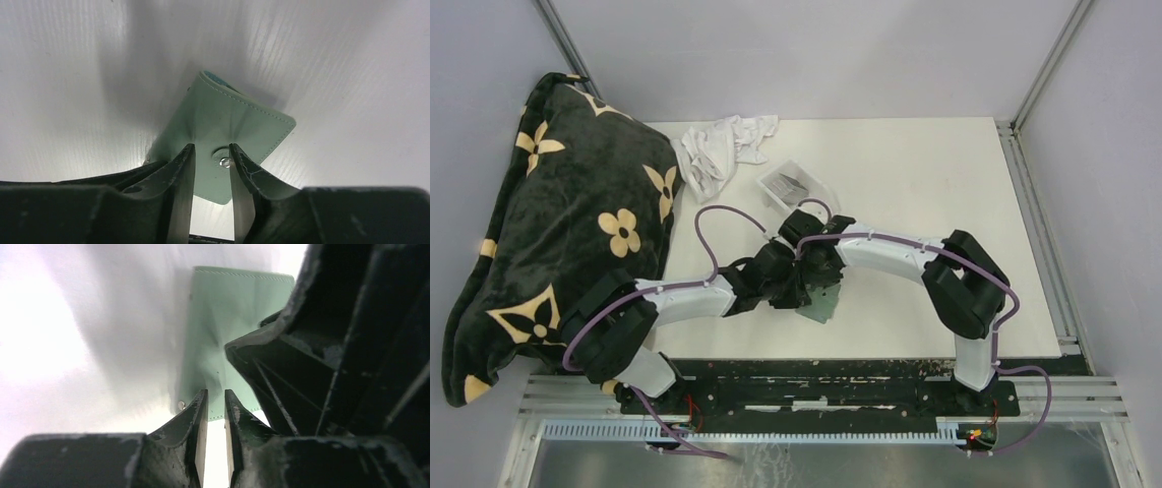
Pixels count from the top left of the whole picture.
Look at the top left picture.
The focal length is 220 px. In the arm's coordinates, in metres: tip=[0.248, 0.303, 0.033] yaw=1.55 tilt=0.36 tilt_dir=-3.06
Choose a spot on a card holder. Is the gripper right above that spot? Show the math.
Card holder: at (238, 117)
Spot straight below the gripper: (211, 140)
Error right in the image ≈ 0.018 m
Error up in the image ≈ 0.019 m
Image right, in the arm's axes = (cos(yaw), sin(yaw)) = (cos(1.55), sin(1.55)) = (0.021, 1.000)
Image up, in the arm's axes = (-sin(yaw), cos(yaw)) = (-1.000, 0.021)
Move = error right · image right + error up · image up = 0.018 · (0.021, 1.000) + 0.019 · (-1.000, 0.021) = (-0.019, 0.018) m
Goal = tip + move = (0.248, 0.303) + (-0.019, 0.018) = (0.229, 0.321) m
Length of the move = √((-0.019)² + 0.018²) = 0.026 m
Lined up (within 0.02 m)? 0.026 ≥ 0.02, so no
